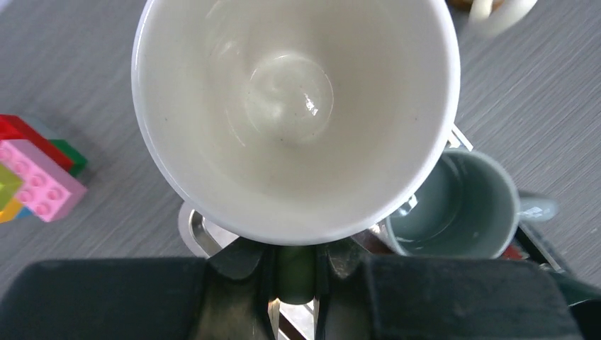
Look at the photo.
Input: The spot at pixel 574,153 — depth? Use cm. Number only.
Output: 28.7
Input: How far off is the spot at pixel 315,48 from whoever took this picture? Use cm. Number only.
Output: 11.6
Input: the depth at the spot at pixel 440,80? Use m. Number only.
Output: 0.081
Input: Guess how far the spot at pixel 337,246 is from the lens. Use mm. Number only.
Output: 90
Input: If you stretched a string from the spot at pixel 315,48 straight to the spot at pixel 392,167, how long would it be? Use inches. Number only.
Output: 2.3
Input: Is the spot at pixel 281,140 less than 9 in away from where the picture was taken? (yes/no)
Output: yes
